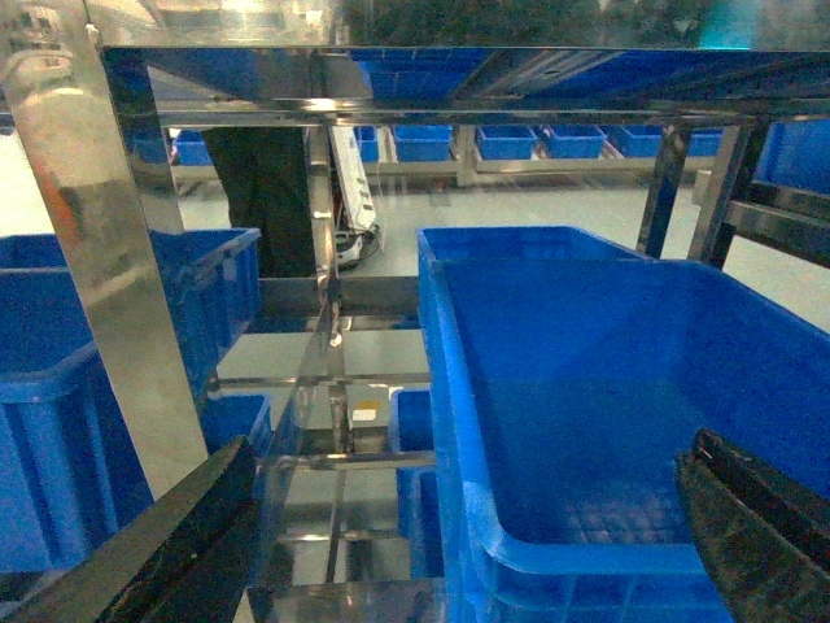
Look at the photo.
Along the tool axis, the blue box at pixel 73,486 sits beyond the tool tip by 192 mm.
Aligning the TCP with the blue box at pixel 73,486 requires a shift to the left.
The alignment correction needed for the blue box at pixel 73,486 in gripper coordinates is 261 mm to the left and 222 mm down.
